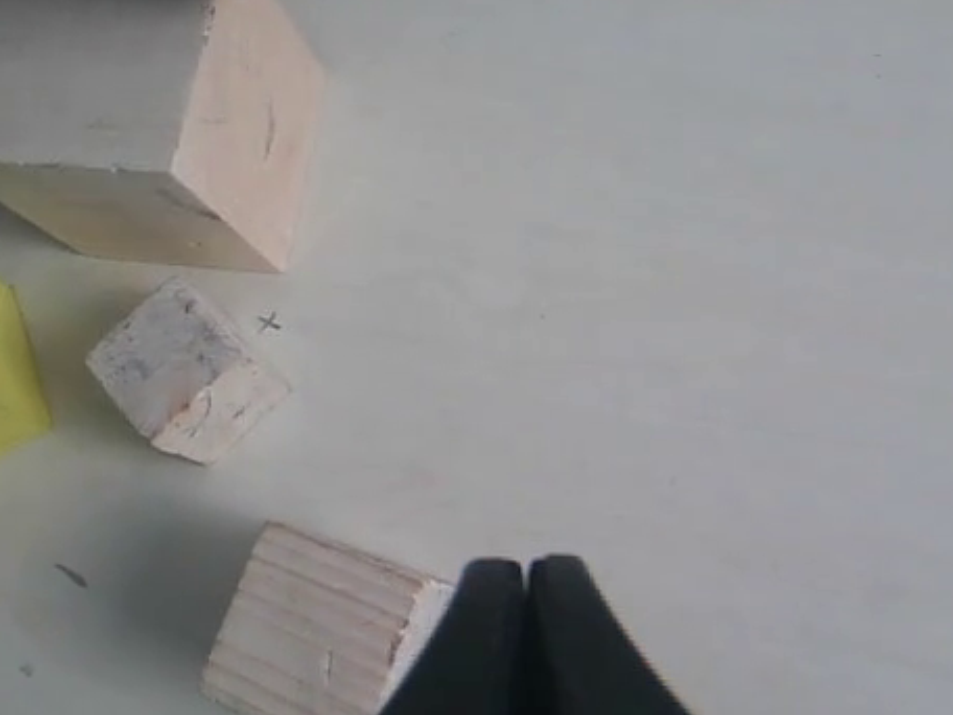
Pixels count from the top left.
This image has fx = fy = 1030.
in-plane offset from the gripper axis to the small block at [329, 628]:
4.9 centimeters to the left, 9.3 centimeters down
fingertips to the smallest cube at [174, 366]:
22.6 centimeters
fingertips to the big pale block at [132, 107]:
23.3 centimeters
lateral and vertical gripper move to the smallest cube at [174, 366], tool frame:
10.3 centimeters to the left, 4.3 centimeters down
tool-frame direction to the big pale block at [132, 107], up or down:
up
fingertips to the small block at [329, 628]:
17.0 centimeters
